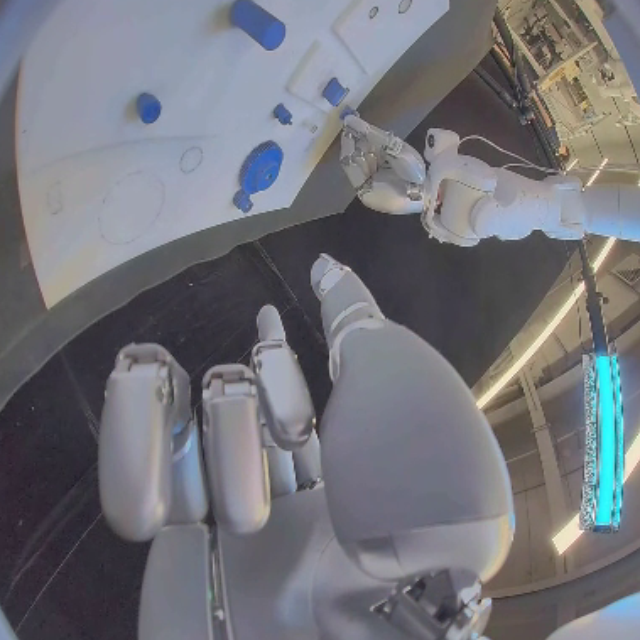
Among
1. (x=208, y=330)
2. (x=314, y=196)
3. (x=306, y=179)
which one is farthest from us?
(x=208, y=330)

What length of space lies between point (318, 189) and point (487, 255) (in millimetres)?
985

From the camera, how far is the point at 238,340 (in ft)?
2.785

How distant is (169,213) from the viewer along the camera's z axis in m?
0.200

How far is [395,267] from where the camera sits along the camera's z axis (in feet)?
3.419

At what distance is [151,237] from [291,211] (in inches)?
12.62

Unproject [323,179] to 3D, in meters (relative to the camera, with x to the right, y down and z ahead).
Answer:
(0.005, -0.241, 0.460)

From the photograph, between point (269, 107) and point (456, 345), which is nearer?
point (269, 107)

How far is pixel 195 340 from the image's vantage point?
73.4 cm

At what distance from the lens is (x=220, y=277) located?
35.06 inches

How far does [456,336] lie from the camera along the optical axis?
106.7 centimetres

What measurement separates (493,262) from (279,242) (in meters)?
1.099

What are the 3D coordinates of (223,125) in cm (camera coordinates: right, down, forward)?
(-8.6, -14.0, 17.0)

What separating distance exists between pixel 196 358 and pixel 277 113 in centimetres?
69.1

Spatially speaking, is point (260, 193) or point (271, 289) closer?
point (260, 193)

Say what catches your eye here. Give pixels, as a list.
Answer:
- long glowing light strip [600, 438]

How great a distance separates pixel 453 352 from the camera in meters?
1.083

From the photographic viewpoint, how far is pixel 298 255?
1072 mm
